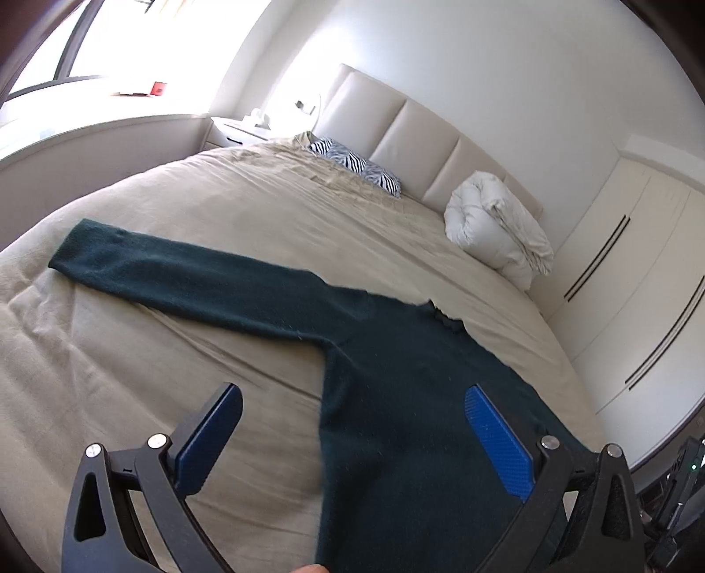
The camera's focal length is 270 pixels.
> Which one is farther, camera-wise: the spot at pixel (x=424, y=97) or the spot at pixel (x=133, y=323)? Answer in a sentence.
The spot at pixel (x=424, y=97) is the farther one.
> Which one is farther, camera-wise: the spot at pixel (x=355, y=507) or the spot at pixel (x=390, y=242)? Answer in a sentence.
The spot at pixel (x=390, y=242) is the farther one.
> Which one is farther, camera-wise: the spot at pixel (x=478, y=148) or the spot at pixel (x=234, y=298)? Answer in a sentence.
The spot at pixel (x=478, y=148) is the farther one.
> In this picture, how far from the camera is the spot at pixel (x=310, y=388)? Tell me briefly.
Somewhere near 10.2 inches.
